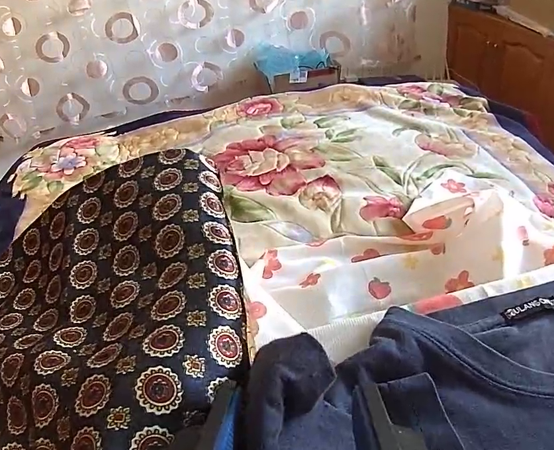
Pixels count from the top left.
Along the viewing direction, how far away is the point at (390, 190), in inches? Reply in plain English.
30.6 inches.

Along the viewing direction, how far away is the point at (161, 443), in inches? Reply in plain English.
3.9 inches.

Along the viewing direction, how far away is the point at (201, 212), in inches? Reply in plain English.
7.1 inches.

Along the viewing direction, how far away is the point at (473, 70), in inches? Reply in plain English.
68.4 inches.

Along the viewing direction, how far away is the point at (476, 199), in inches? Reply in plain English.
22.7 inches.

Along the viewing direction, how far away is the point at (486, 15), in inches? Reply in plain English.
60.0 inches.

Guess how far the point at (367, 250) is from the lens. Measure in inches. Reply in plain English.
25.0 inches, roughly.

